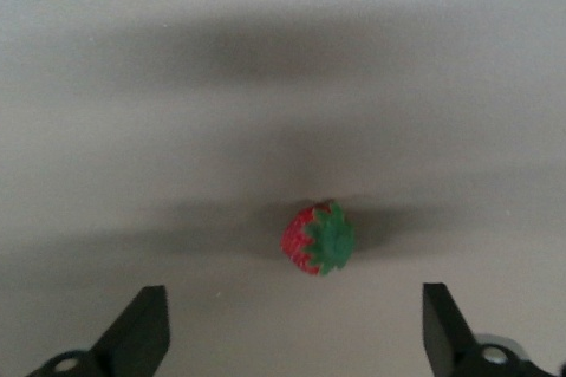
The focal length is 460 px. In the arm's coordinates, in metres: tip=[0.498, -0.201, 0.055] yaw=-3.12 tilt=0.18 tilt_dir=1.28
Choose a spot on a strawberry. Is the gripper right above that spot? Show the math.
Strawberry: at (319, 238)
Going straight down, the gripper lands at: (307, 234)
Offset right in the picture ≈ 0.006 m
Offset up in the picture ≈ -0.001 m
Picture right, in the arm's axes = (cos(yaw), sin(yaw)) = (cos(-3.12), sin(-3.12)) = (-1.000, -0.022)
Picture up, in the arm's axes = (-sin(yaw), cos(yaw)) = (0.022, -1.000)
Move = offset right × picture right + offset up × picture up = 0.006 × (-1.000, -0.022) + (-0.001) × (0.022, -1.000) = (-0.006, 0.001) m
Goal = tip + move = (0.498, -0.201) + (-0.006, 0.001) = (0.492, -0.200) m
Distance to move = √((-0.006)² + 0.001²) = 0.006 m
Lined up (within 0.02 m)? 0.006 < 0.02, so yes
